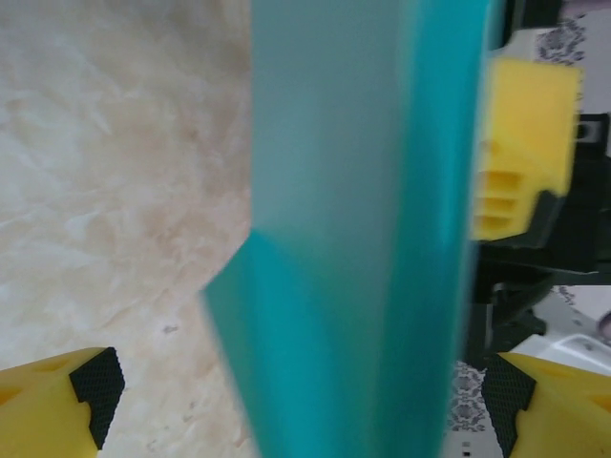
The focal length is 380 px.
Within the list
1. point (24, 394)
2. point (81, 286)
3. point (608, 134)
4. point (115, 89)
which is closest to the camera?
point (24, 394)

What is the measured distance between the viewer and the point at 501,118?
0.087 meters

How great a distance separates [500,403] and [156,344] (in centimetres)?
23.5

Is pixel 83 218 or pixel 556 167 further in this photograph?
pixel 83 218

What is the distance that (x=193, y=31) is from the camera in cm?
30.5

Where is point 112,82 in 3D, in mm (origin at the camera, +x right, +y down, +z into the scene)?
(-117, -94, 233)

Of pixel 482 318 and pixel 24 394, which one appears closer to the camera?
pixel 24 394

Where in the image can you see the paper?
(353, 239)

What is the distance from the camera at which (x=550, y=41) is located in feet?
1.888

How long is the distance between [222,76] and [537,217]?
0.999 feet

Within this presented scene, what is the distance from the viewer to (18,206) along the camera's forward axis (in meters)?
0.182

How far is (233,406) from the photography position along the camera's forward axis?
353mm

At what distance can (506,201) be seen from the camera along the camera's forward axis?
108 millimetres

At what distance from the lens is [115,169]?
23.5 centimetres

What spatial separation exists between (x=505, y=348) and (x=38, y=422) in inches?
10.18

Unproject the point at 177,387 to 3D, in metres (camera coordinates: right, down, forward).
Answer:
(-0.093, 0.118, 0.283)

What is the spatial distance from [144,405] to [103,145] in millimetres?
174

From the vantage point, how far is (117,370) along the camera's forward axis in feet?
0.311
